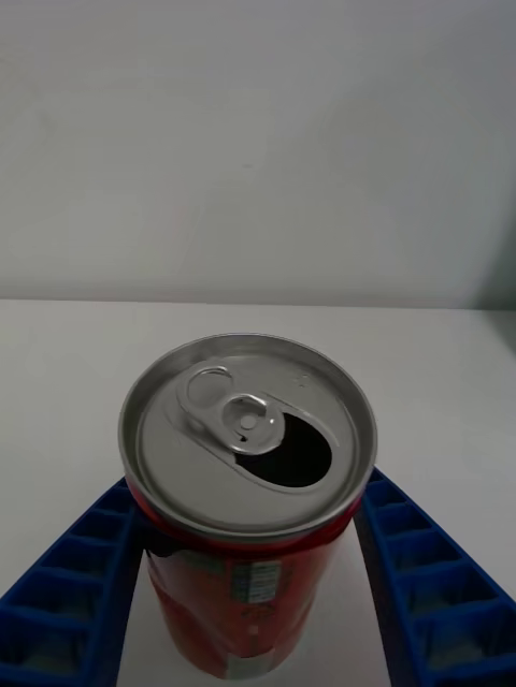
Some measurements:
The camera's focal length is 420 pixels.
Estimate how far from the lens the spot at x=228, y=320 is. 288 mm
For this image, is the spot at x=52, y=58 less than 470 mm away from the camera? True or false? True
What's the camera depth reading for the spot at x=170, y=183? 253 mm
